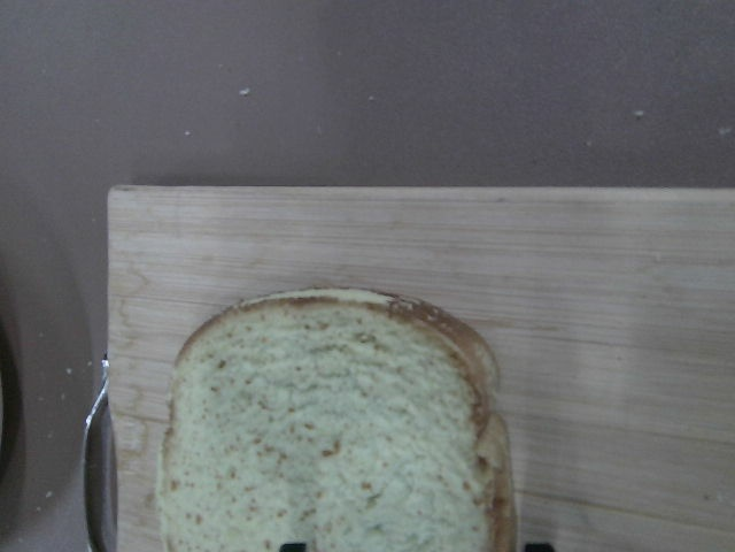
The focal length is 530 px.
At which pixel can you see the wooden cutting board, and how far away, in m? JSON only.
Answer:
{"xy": [598, 288], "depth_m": 0.144}

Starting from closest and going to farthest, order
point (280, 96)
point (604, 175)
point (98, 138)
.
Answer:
point (604, 175)
point (280, 96)
point (98, 138)

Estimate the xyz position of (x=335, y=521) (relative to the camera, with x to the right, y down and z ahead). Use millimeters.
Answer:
(-9, 71, 152)

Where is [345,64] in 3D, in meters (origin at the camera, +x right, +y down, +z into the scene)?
(-0.008, -0.072, 0.184)

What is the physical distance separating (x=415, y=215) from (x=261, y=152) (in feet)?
0.230

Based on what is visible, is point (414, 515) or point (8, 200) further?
point (8, 200)

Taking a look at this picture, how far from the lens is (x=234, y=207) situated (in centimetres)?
18.1

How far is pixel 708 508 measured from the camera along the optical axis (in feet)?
0.454

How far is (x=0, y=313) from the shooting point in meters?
0.247

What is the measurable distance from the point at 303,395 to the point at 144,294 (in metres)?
0.081

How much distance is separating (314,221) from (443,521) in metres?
0.096

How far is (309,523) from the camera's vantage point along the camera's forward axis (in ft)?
0.506

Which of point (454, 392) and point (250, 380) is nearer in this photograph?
point (454, 392)

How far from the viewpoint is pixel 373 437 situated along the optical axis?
14.8cm

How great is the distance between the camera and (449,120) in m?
0.173

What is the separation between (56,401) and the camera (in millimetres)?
237

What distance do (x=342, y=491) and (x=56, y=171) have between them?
0.185 meters

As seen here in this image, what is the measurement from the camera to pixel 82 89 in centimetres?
22.4
